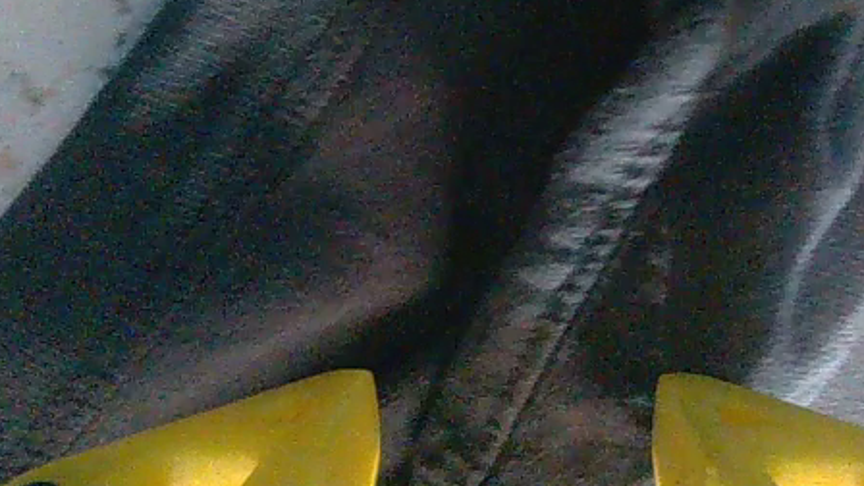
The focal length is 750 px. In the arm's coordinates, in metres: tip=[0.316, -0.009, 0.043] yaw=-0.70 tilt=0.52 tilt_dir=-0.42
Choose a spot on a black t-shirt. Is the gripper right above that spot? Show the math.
Black t-shirt: pixel (469, 159)
Spot straight below the gripper: (480, 368)
Offset right in the image ≈ 0.008 m
Offset up in the image ≈ 0.023 m
Image right, in the arm's axes = (cos(yaw), sin(yaw)) = (cos(-0.70), sin(-0.70)) = (0.765, -0.644)
Image up, in the arm's axes = (-sin(yaw), cos(yaw)) = (0.644, 0.765)
Move = offset right × image right + offset up × image up = 0.008 × (0.765, -0.644) + 0.023 × (0.644, 0.765) = (0.021, 0.012) m
Goal = tip + move = (0.316, -0.009) + (0.021, 0.012) = (0.337, 0.003) m
Length of the move = √(0.021² + 0.012²) = 0.024 m
Lined up (within 0.02 m)? 0.024 ≥ 0.02, so no
